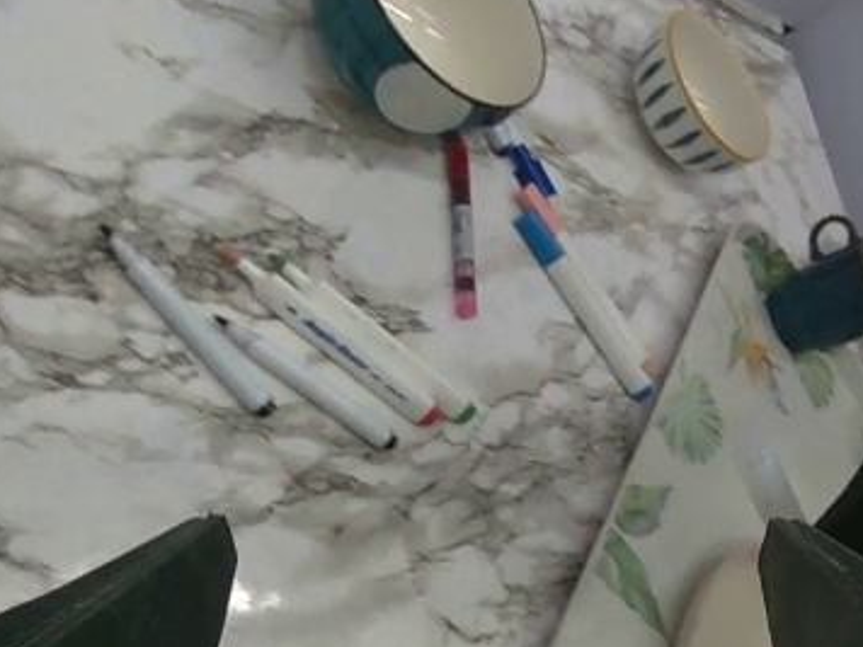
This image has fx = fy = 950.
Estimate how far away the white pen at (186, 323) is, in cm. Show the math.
Real size ≈ 8.1 cm
Edges: (107, 244), (272, 409)
Apparent size = √((272 - 107)² + (409 - 244)²) = 233 px
Depth = focal length · real size / apparent size = 950 · 8.1 / 233 = 33.0 cm
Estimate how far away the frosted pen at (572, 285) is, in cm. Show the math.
Real size ≈ 12.1 cm
Edges: (523, 212), (647, 395)
Apparent size = √((647 - 523)² + (395 - 212)²) = 221 px
Depth = focal length · real size / apparent size = 950 · 12.1 / 221 = 52.0 cm
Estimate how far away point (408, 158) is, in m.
0.466
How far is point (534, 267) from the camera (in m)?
0.510
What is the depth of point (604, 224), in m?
0.574
